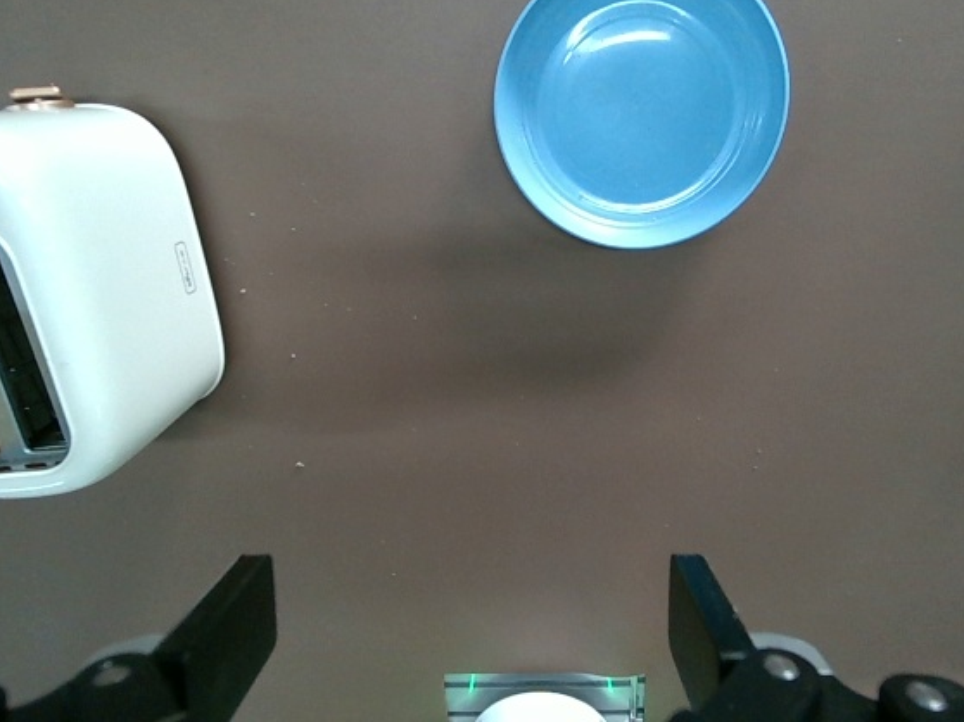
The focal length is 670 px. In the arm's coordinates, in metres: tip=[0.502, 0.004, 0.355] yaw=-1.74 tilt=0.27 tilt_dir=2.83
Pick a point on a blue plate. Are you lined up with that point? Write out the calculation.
Blue plate: pixel (643, 69)
Spot straight below the gripper: (521, 229)
Gap right in the picture ≈ 0.086 m
Gap up in the picture ≈ 0.112 m
Picture right, in the arm's axes = (cos(yaw), sin(yaw)) = (cos(-1.74), sin(-1.74)) = (-0.168, -0.986)
Picture up, in the arm's axes = (-sin(yaw), cos(yaw)) = (0.986, -0.168)
Move = gap right · picture right + gap up · picture up = 0.086 · (-0.168, -0.986) + 0.112 · (0.986, -0.168) = (0.096, -0.104) m
Goal = tip + move = (0.502, 0.004) + (0.096, -0.104) = (0.598, -0.100) m
Length of the move = √(0.096² + (-0.104)²) = 0.142 m
Lined up (within 0.02 m)? 0.142 ≥ 0.02, so no
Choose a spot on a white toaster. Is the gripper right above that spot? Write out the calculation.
White toaster: pixel (90, 341)
Spot straight below the gripper: (521, 229)
Gap right in the picture ≈ -0.241 m
Gap up in the picture ≈ -0.026 m
Picture right, in the arm's axes = (cos(yaw), sin(yaw)) = (cos(-1.74), sin(-1.74)) = (-0.168, -0.986)
Picture up, in the arm's axes = (-sin(yaw), cos(yaw)) = (0.986, -0.168)
Move = gap right · picture right + gap up · picture up = -0.241 · (-0.168, -0.986) + (-0.026) · (0.986, -0.168) = (0.015, 0.242) m
Goal = tip + move = (0.502, 0.004) + (0.015, 0.242) = (0.517, 0.246) m
Length of the move = √(0.015² + 0.242²) = 0.242 m
Lined up (within 0.02 m)? 0.242 ≥ 0.02, so no
